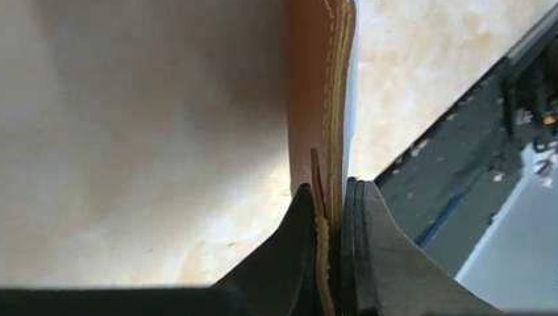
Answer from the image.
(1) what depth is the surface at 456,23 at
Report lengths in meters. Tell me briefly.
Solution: Depth: 0.345 m.
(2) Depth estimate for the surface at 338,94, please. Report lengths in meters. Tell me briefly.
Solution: Roughly 0.101 m from the viewpoint.
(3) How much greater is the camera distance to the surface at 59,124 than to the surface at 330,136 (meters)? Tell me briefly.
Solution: 0.065 m farther.
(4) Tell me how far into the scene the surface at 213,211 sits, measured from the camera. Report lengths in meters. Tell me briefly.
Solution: About 0.220 m from the camera.
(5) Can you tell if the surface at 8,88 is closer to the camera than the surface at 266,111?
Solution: Yes.
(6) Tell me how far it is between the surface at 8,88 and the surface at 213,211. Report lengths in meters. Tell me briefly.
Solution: ~0.088 m
